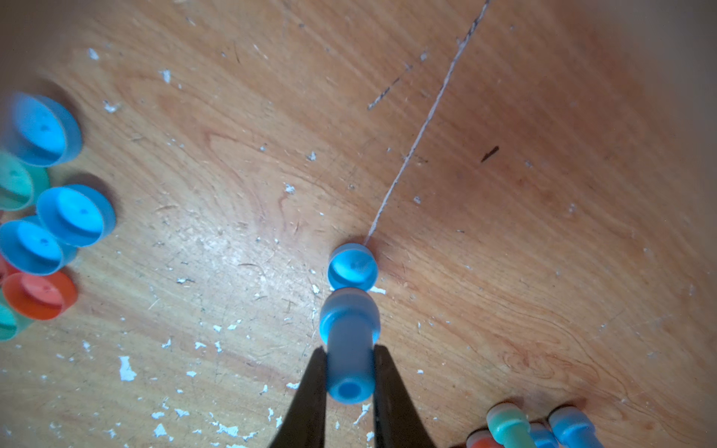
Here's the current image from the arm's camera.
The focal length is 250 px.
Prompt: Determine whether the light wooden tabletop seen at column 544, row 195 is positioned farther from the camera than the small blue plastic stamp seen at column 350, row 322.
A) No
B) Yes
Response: B)

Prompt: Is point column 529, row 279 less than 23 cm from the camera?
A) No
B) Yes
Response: B)

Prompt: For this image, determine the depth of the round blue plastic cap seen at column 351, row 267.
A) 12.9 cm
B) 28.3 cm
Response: A)

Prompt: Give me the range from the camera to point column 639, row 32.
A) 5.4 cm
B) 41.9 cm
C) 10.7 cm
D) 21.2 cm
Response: C)

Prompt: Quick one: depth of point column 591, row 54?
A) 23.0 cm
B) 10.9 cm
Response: B)

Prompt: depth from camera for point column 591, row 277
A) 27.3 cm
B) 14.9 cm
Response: B)

